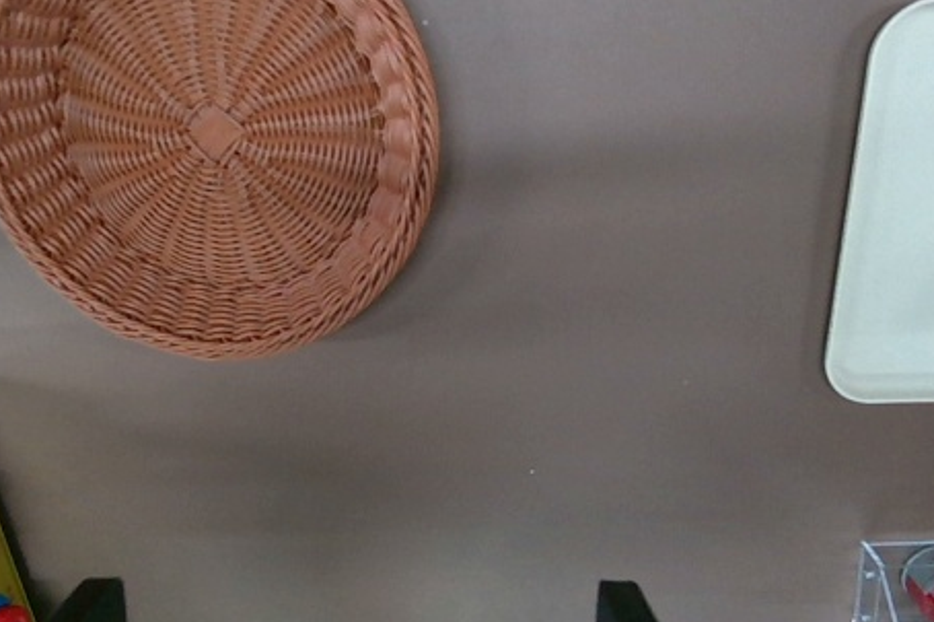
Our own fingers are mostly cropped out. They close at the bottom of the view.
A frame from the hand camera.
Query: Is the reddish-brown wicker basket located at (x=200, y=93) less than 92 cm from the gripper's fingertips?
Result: yes
